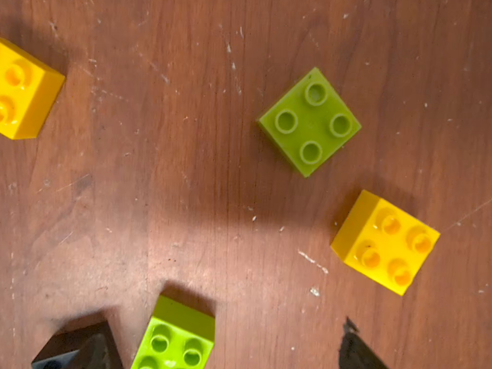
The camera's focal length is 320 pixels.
- After turning this image a quarter turn clockwise, is the lime green brick at (172,348) below or above the olive green brick at (309,121)? Return JSON.
- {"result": "above"}
- Trimming the image upward from its lower edge, which of the olive green brick at (309,121) or the lime green brick at (172,348) is the first to be trimmed off? Return JSON.
- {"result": "the lime green brick"}
- Would pushing the olive green brick at (309,121) to the left, as seen from the camera, move it toward the lime green brick at (172,348)? Return JSON.
- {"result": "yes"}
